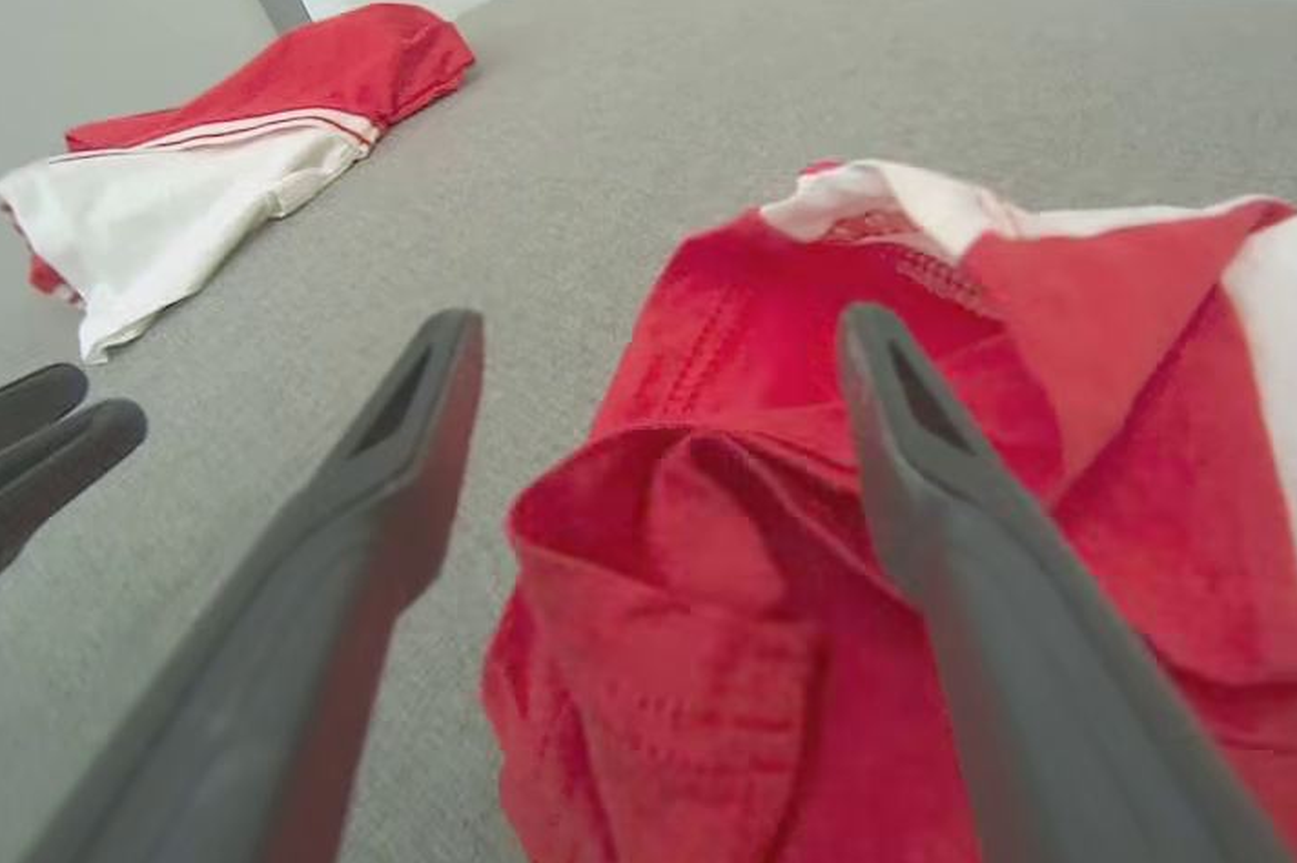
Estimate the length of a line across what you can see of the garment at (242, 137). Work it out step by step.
True size ~ 21.6 cm
Endpoints: (31, 282), (427, 12)
Size in the image = sqrt((427 - 31)**2 + (282 - 12)**2) = 479 px
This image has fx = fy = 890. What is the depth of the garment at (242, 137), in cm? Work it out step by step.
Distance = focal length * true size / size in the image = 890 * 21.6 / 479 = 40.1 cm
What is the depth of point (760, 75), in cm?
36.1
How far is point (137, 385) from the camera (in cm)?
33.0
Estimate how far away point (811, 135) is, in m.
0.31
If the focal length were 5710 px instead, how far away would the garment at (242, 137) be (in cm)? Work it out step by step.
Distance = focal length * true size / size in the image = 5710 * 21.6 / 479 = 257.5 cm
